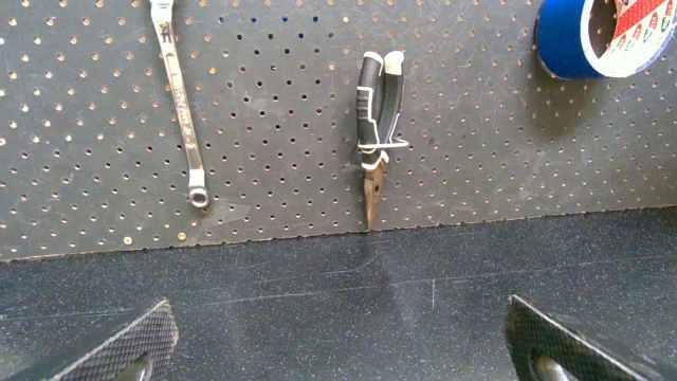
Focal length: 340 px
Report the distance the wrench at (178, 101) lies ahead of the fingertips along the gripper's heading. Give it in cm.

21.3 cm

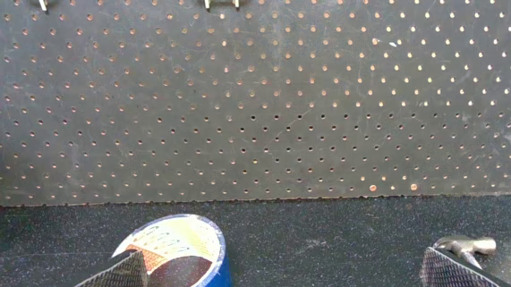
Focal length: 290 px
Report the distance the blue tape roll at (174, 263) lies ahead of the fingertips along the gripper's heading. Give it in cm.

12.8 cm

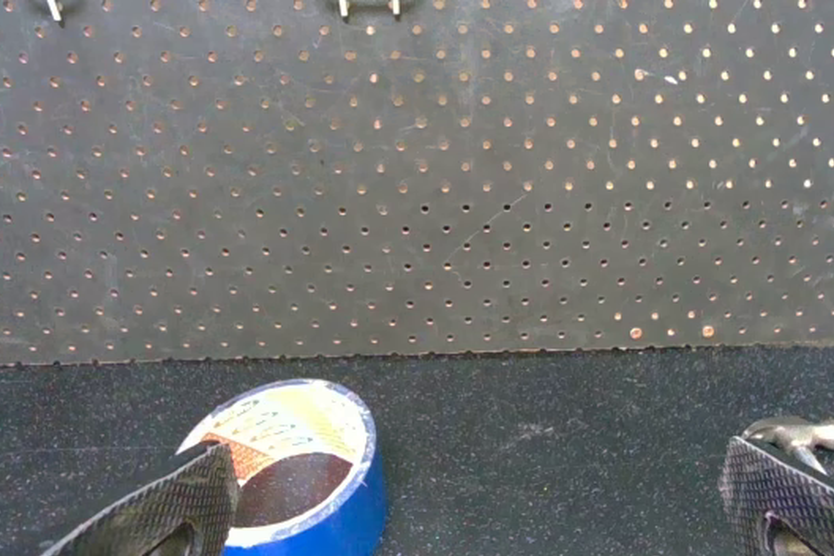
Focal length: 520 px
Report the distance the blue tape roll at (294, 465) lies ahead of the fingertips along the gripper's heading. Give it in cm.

12.9 cm

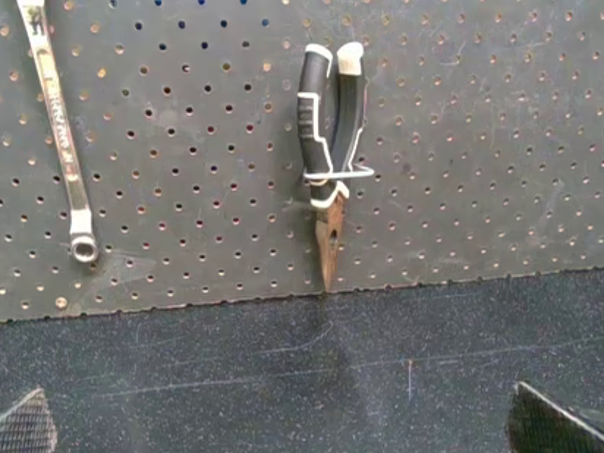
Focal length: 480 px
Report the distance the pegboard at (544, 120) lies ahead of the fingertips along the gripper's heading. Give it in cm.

28.8 cm

